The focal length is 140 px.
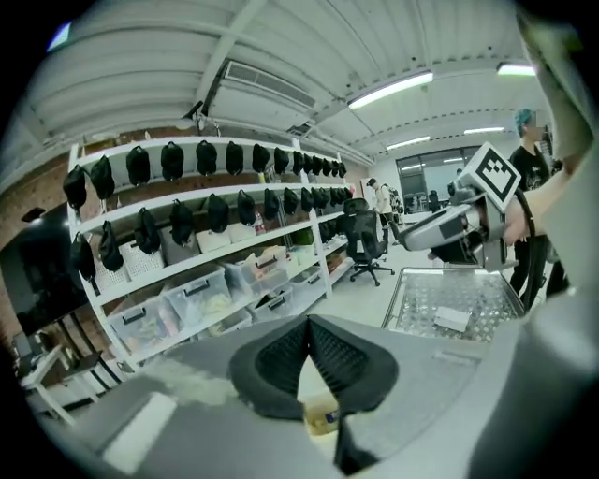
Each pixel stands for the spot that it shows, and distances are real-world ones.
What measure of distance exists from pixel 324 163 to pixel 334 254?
1.444 metres

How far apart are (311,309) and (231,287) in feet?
3.179

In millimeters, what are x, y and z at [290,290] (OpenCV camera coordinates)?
(-123, 435, 1308)

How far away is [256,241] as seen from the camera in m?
1.106

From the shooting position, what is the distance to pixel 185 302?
0.714 metres

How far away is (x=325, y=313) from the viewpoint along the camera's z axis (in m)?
1.503

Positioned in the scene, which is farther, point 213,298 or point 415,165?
point 415,165

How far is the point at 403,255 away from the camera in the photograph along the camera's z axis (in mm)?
2247

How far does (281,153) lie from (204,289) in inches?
49.98

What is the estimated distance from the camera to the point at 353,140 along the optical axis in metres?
3.105

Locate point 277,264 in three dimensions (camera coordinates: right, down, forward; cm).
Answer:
(-20.8, 15.4, 111.0)

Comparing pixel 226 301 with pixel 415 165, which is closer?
pixel 226 301

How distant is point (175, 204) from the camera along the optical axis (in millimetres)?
662

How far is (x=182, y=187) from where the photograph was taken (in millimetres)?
1130

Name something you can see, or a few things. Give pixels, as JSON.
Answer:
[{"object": "trash", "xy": [322, 415]}]

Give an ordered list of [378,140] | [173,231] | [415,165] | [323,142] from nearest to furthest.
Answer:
[173,231] → [323,142] → [378,140] → [415,165]

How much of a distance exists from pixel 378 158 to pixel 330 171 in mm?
3718

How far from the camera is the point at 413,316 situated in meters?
0.455
